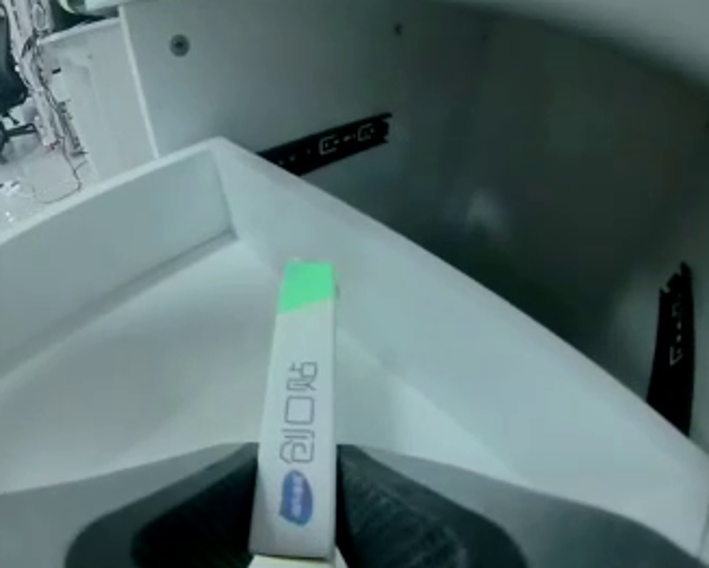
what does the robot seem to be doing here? putting a small box in or taking it out of a white drawer
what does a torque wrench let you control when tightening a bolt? how much torque you apply
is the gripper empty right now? no, it's holding a slim white box.
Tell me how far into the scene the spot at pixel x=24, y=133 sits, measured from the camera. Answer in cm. ~180.5 cm
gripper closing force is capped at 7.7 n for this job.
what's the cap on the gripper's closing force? 7.7 n
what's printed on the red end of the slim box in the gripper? the colored end of that box is green, not red, and it looks blank.
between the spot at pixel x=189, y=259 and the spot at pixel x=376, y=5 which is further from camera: the spot at pixel x=376, y=5
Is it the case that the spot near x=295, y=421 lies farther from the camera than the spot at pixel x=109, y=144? nope
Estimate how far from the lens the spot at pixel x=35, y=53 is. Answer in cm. ~71.5 cm
